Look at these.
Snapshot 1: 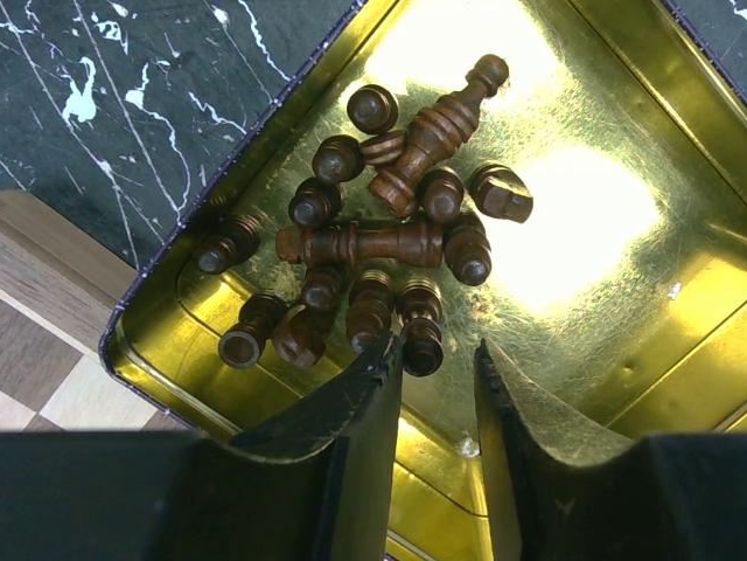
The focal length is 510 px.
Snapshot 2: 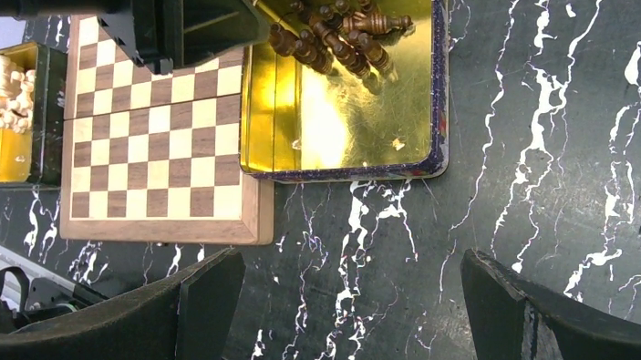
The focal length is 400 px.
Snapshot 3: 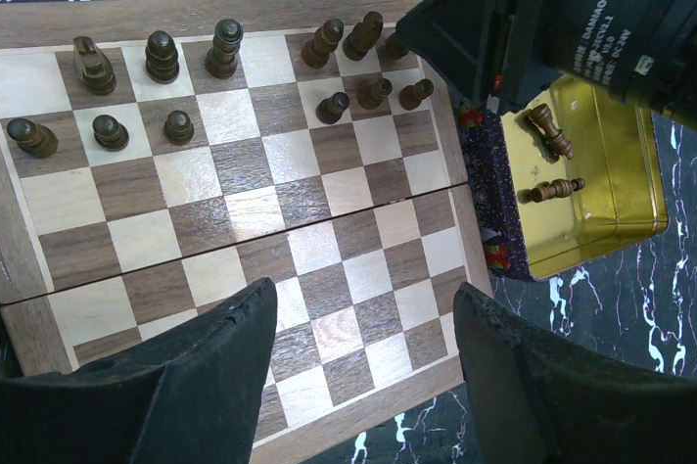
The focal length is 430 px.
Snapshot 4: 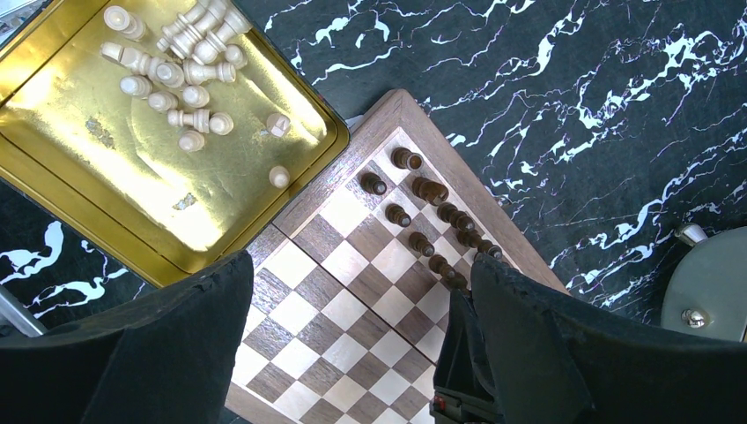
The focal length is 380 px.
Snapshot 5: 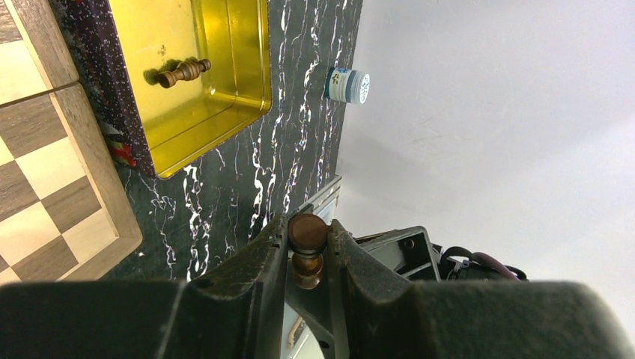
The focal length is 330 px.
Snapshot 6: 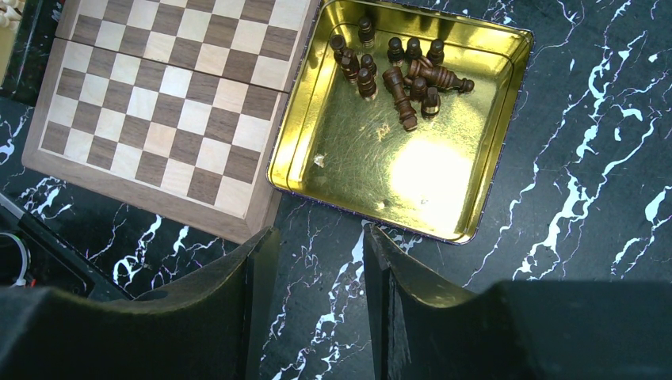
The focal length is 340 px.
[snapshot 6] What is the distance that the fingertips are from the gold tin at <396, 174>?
The fingertips are 17.5 centimetres from the gold tin at <396, 174>.
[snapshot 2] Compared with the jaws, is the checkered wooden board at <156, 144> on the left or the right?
That's left.
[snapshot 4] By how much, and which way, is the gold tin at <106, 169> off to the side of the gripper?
18.4 centimetres to the left, more or less.
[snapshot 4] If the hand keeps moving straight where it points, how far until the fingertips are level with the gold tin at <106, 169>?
The gold tin at <106, 169> is 11.5 centimetres ahead.
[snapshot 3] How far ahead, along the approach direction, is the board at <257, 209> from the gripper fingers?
Close to 9.4 centimetres.
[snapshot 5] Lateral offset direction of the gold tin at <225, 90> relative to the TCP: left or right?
Pretty sure it's left.
